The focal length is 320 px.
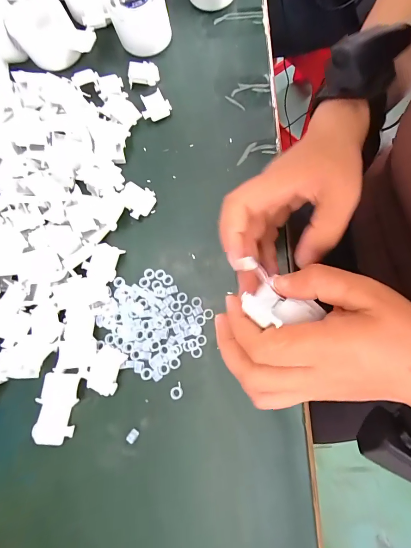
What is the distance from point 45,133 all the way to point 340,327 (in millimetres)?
315

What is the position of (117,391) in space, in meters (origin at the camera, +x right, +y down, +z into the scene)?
(-0.067, 0.090, 0.273)

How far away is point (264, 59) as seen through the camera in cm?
32.6

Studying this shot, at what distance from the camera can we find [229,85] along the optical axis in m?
0.323

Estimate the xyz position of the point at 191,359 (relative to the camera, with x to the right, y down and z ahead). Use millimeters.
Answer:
(-9, 67, 271)

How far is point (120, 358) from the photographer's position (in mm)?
275

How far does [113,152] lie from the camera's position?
0.307 metres

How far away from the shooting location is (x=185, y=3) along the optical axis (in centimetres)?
35.8

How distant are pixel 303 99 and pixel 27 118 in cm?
121.6

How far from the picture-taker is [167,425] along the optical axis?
10.44 inches

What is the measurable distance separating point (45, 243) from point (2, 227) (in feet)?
0.134

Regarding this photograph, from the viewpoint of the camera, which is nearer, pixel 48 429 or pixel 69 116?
pixel 48 429

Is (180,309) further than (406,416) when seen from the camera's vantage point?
Yes

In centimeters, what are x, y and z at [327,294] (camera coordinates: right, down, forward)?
(7.7, 1.1, 19.3)

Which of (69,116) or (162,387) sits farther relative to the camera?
(69,116)

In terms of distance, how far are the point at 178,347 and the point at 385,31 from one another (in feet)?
0.944

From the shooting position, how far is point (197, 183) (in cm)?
30.9

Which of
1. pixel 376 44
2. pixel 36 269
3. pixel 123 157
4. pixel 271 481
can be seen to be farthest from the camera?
pixel 123 157

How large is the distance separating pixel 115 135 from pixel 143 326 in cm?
18.5

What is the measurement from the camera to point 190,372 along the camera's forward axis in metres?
0.270

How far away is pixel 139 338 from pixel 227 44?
0.325m

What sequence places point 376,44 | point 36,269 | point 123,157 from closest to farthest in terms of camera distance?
1. point 376,44
2. point 36,269
3. point 123,157

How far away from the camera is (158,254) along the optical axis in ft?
0.964
